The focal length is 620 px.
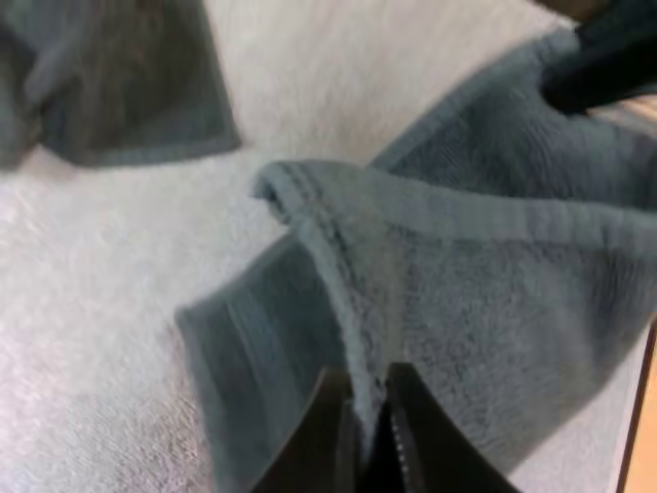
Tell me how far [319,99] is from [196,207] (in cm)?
13.8

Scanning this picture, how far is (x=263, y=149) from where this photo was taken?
1.560ft

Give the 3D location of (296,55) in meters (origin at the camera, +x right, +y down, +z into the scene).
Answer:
(-0.037, -0.166, 0.517)

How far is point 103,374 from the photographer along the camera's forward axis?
391 millimetres

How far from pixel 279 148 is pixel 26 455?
0.872ft

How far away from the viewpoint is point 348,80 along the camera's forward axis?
20.30 inches

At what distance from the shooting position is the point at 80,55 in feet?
1.382

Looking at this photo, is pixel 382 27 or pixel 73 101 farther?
pixel 382 27

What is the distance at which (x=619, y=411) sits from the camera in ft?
1.445

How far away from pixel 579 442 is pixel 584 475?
0.021 meters

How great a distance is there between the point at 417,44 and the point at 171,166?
239mm

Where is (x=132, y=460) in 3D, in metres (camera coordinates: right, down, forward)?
(-0.124, 0.120, 0.374)

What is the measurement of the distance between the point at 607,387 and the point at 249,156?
30.8 cm

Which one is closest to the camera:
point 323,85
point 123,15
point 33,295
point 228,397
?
point 228,397

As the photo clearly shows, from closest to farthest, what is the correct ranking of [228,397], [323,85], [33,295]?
1. [228,397]
2. [33,295]
3. [323,85]

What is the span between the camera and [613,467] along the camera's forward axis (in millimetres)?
424

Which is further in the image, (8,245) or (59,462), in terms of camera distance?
(8,245)

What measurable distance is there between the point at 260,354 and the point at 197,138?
0.600ft

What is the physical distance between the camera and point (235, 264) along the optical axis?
0.434m

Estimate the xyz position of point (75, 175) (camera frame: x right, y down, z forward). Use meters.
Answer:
(-0.186, -0.058, 0.441)

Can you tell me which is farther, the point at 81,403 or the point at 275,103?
the point at 275,103

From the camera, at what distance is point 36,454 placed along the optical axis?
1.203 ft

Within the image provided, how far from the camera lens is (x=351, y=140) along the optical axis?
19.40 inches
